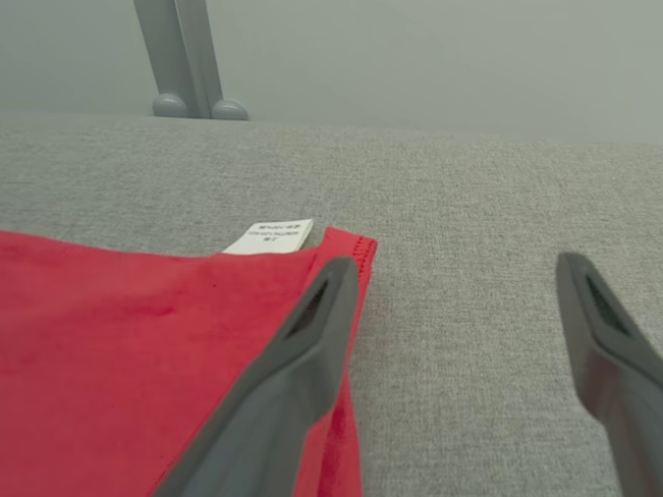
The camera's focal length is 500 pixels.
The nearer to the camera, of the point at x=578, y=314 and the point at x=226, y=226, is the point at x=578, y=314.
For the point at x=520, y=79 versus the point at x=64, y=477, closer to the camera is the point at x=64, y=477.
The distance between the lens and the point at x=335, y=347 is 9.1cm.
